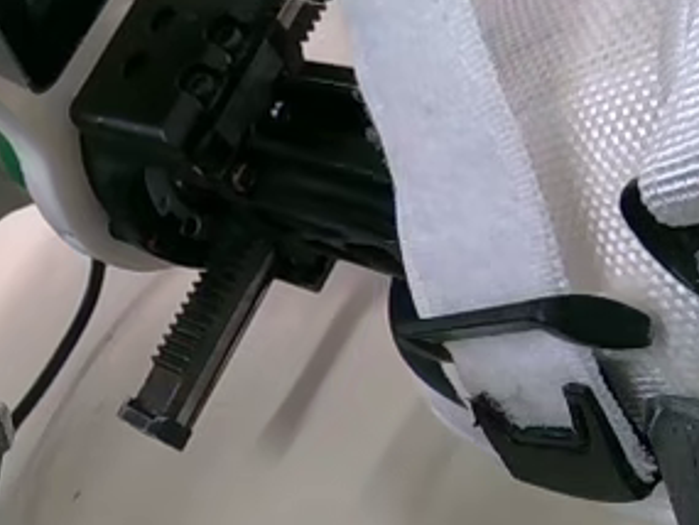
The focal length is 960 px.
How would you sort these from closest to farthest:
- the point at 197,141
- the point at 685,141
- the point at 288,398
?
the point at 685,141 < the point at 197,141 < the point at 288,398

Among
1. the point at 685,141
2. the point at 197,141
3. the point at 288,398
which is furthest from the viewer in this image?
the point at 288,398

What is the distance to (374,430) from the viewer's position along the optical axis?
0.634 ft

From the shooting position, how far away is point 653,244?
97 mm

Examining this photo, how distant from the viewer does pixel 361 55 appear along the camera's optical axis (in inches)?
4.13

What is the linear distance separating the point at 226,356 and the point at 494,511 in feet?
0.205

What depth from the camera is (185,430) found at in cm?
18.5

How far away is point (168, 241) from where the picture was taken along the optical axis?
0.190 metres

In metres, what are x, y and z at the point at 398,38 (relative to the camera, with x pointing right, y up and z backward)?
(0.005, 0.023, -0.101)

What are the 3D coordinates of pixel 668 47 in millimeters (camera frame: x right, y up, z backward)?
(31, 21, -100)

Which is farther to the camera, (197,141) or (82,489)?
(82,489)

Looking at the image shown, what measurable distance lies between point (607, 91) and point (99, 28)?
99 mm

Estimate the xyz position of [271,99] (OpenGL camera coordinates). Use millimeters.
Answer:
(-14, 29, -175)

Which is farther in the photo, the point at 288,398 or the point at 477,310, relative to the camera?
the point at 288,398

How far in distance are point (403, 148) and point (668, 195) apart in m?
0.028

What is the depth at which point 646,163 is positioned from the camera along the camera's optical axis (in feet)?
0.315

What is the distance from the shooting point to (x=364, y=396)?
0.202 meters

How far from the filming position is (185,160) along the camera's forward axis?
0.165 m

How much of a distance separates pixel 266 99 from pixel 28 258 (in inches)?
10.36

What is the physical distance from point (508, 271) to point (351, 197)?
2.52 inches

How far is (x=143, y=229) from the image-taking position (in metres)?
0.187

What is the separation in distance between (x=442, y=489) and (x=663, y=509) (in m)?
0.049

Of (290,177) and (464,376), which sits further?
(290,177)
